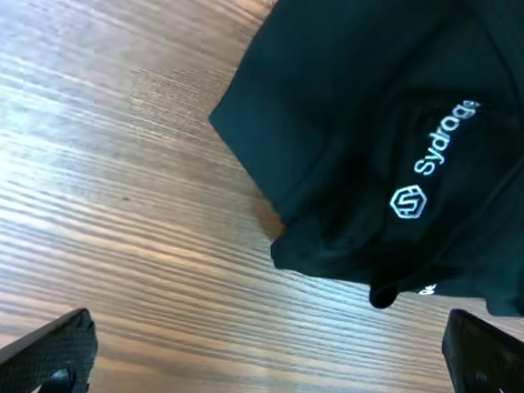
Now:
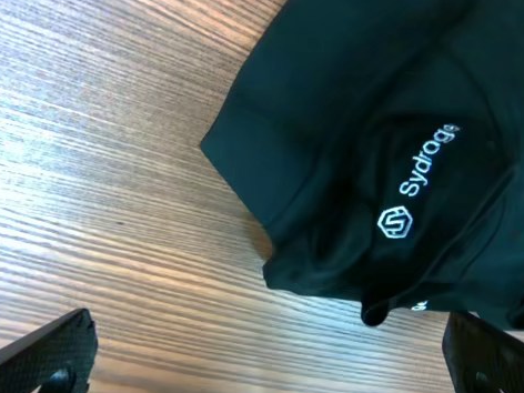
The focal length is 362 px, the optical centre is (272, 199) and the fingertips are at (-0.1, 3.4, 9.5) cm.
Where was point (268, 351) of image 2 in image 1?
[271, 332]
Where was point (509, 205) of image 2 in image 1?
out of view
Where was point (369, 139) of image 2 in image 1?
[385, 114]
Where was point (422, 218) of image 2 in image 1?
[437, 197]
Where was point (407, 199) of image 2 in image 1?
[421, 178]
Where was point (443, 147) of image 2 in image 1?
[462, 123]
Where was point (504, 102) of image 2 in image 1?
out of view
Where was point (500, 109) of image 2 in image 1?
out of view
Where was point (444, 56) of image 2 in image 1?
[469, 24]
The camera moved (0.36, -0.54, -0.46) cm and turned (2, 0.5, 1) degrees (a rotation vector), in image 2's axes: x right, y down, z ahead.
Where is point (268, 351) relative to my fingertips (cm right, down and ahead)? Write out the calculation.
In image 1: (271, 332)
Lens distortion: small
Without the rotation = (271, 332) rotated by (-2, -0.5, -1) degrees = (270, 347)
Parallax in y = 347 − 351 = -4 px, too small to triangulate
Depth by eye ≈ 29.0 cm
Right of the camera = (x − centre x) × depth / focal length = (268 − 272) × 29.0 / 362 = -0.3 cm
Down from the camera = (y − centre y) × depth / focal length = (351 − 199) × 29.0 / 362 = 12.2 cm
From the fingertips = (right, down, depth) − fingertips = (-0.3, 12.2, 29.0) − (-0.1, 3.4, 9.5) = (-0.2, 8.8, 19.5) cm
If I closed now, would that point be between the fingertips? no
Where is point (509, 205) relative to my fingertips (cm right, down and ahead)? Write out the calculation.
In image 1: out of view, so can't triangulate
Depth by eye ≈ 19.6 cm
Right of the camera ≈ 13.0 cm
Down from the camera ≈ 0.3 cm
From the fingertips = (right, down, depth) − fingertips = (13.0, 0.3, 19.6) − (-0.1, 3.4, 9.5) = (13.1, -3.1, 10.1) cm
If I closed now, would that point be between the fingertips? no
